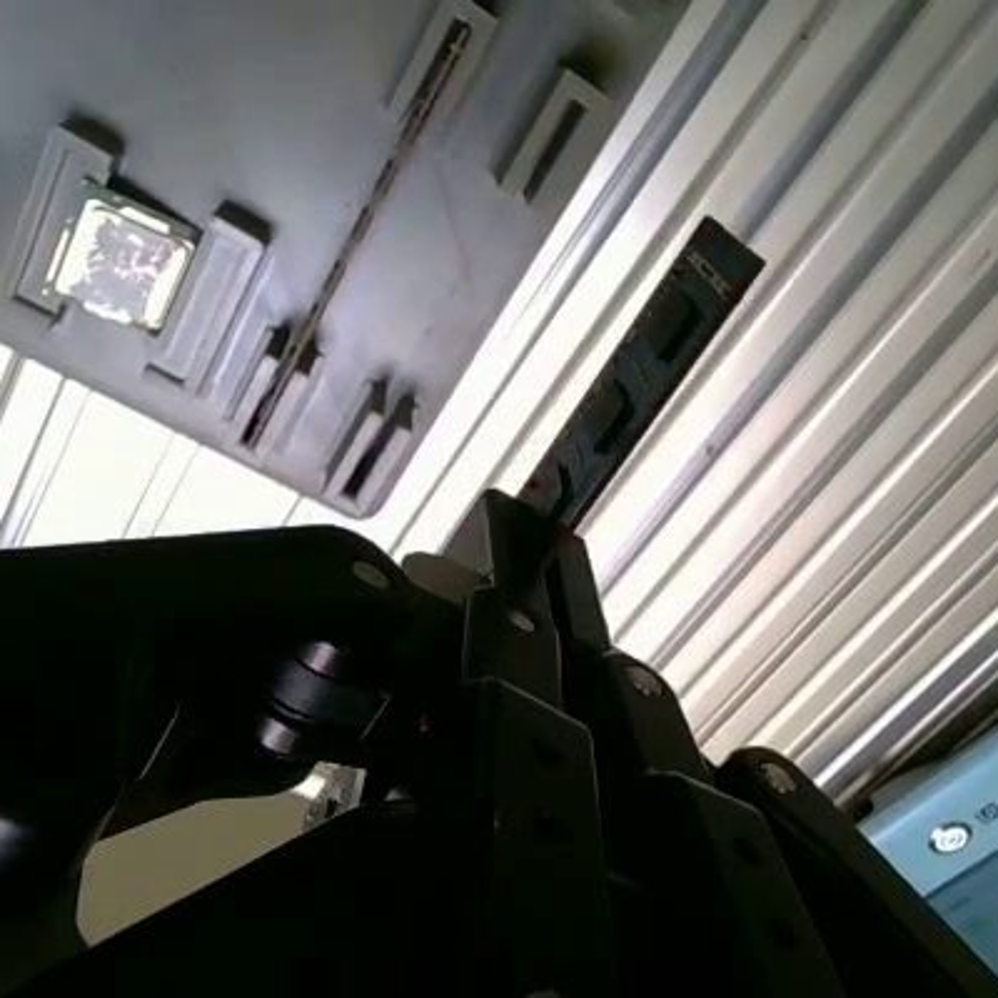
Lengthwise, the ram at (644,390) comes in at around 1.9 in.
